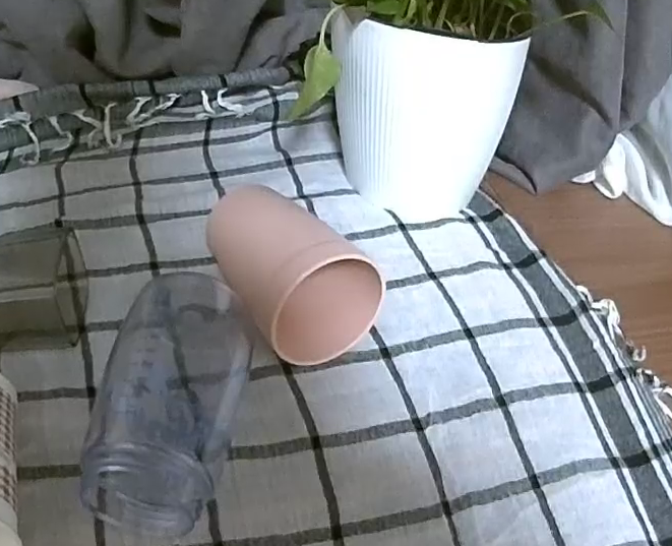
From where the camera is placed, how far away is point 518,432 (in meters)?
0.346

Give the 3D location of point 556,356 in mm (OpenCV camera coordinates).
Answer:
(147, 47, 394)

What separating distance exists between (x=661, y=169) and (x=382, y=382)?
1.289 feet

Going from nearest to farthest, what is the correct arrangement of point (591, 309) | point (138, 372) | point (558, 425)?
point (138, 372), point (558, 425), point (591, 309)

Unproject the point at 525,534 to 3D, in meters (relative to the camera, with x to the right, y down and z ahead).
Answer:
(0.104, 0.128, 0.298)

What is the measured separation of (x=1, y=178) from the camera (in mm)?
485

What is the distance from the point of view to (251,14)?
1.650 feet

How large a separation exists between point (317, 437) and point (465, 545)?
0.098 meters

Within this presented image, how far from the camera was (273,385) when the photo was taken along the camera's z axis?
0.352 m

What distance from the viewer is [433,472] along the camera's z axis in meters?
0.320

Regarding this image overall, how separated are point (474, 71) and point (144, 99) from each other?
11.51 inches

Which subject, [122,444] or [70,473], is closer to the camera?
[122,444]

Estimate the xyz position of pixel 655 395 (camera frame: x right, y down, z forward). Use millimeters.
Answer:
(217, 66, 376)

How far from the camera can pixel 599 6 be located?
42.9 cm

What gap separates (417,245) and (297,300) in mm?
121

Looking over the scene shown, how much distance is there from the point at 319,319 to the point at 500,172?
271 millimetres

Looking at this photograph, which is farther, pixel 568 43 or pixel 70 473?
pixel 568 43

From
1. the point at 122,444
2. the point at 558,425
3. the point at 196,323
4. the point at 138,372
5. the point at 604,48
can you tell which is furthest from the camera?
the point at 604,48

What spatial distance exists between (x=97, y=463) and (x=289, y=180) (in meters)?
0.308

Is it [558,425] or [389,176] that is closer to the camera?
[558,425]

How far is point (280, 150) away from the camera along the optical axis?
54.2cm

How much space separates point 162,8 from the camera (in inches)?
19.55

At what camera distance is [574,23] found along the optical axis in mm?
459
